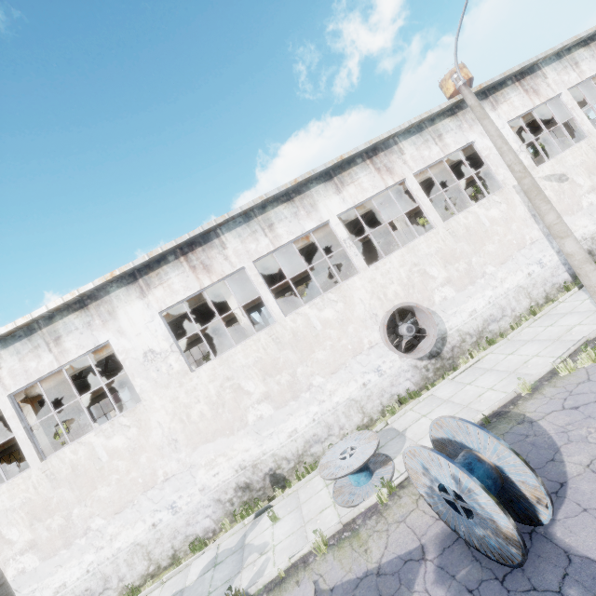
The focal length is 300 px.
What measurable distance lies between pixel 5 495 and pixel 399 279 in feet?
53.3

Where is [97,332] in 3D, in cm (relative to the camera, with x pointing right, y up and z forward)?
(-744, -130, 1105)

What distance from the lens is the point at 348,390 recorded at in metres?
11.8

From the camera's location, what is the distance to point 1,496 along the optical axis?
32.9ft

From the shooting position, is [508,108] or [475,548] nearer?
[475,548]

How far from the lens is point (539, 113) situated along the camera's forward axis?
18109mm

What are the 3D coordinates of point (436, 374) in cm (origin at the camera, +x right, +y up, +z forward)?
(567, -315, 1221)

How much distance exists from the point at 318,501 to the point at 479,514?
5.66 metres

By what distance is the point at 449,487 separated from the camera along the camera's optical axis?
16.5 feet

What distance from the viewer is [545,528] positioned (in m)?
4.93

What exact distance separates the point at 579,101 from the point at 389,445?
32.7 m

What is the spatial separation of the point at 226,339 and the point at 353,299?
1980 cm

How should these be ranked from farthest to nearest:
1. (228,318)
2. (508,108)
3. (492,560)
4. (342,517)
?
1. (228,318)
2. (508,108)
3. (342,517)
4. (492,560)

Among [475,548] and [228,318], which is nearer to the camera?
[475,548]

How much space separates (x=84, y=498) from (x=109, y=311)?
21.3 feet

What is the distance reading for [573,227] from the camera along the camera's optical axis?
45.5 feet

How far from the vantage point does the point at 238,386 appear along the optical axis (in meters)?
11.3

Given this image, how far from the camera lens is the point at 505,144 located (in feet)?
28.7

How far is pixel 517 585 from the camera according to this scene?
4.43m

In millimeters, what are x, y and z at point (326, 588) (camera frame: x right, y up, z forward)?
(588, -6000, 6164)

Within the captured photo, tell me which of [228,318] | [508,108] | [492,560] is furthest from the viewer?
[228,318]

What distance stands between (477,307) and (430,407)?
5.12 metres

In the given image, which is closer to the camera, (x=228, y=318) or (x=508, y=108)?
(x=508, y=108)
